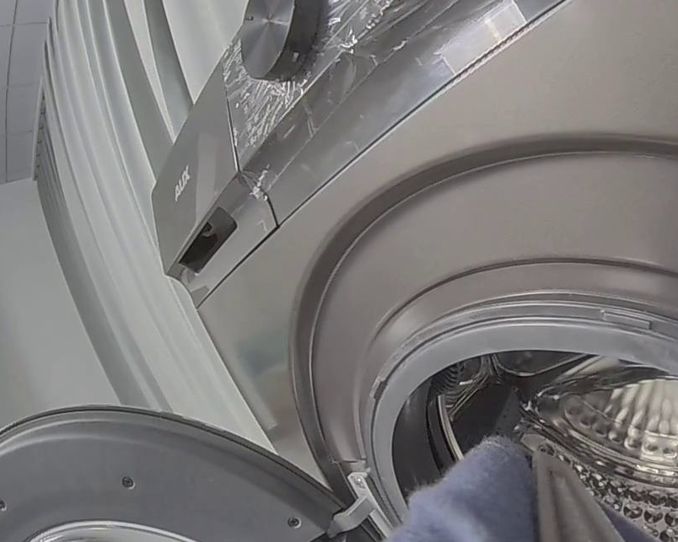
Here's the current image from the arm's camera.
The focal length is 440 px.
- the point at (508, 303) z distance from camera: 184 mm.
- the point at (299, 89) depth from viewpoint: 216 mm.
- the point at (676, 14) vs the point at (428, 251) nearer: The point at (676, 14).
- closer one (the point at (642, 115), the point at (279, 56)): The point at (642, 115).
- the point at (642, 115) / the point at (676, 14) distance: 35 mm.
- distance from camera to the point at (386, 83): 182 mm.
